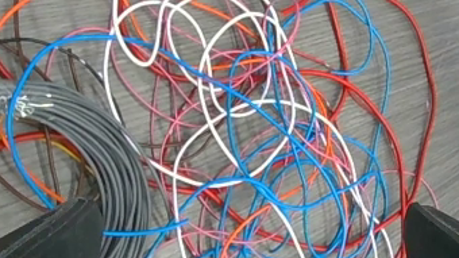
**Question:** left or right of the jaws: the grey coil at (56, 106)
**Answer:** Left

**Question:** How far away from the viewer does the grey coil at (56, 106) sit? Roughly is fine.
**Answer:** 22 cm

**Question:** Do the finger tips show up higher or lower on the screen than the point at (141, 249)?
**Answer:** Higher

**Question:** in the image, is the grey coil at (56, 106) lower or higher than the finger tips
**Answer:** Higher

